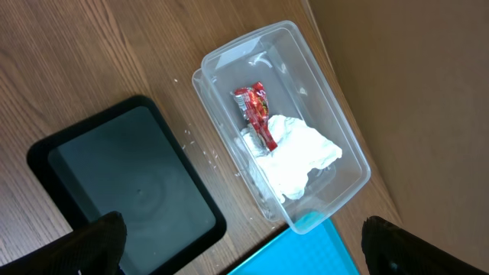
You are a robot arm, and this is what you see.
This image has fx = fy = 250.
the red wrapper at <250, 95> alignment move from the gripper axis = right by 8 millimeters; down by 61 millimeters
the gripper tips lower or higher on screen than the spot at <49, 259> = higher
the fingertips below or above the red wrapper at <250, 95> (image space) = below
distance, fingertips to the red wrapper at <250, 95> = 386 millimeters
